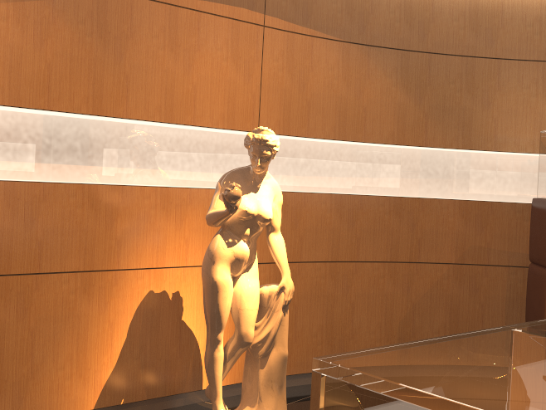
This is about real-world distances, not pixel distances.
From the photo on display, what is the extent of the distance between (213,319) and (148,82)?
1499 mm

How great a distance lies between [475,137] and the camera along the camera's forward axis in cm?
592

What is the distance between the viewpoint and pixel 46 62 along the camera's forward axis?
4.08 metres

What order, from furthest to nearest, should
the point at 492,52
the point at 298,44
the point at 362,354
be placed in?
the point at 492,52
the point at 298,44
the point at 362,354

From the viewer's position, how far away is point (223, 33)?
16.0 feet

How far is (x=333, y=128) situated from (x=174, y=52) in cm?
145

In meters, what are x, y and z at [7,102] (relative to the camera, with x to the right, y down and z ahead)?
(-1.44, -0.55, 3.95)

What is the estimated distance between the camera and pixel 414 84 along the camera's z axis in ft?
19.0

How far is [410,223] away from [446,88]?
3.66 feet

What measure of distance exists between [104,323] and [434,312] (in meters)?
2.74

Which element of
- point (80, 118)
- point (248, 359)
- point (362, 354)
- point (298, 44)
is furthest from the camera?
point (298, 44)

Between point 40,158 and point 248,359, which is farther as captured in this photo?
point 248,359

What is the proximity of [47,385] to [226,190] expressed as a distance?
1.54m

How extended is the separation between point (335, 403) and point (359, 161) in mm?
4459

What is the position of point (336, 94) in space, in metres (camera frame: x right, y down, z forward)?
(0.48, -0.83, 5.52)

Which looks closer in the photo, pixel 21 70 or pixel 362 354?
pixel 362 354

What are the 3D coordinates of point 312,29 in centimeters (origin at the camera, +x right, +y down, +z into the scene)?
(29, -129, 537)

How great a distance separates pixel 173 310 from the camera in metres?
4.76

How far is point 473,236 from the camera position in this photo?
19.5ft

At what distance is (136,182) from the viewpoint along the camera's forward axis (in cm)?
452

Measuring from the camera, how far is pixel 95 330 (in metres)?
4.40

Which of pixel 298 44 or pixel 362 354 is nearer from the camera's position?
pixel 362 354

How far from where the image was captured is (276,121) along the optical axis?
206 inches
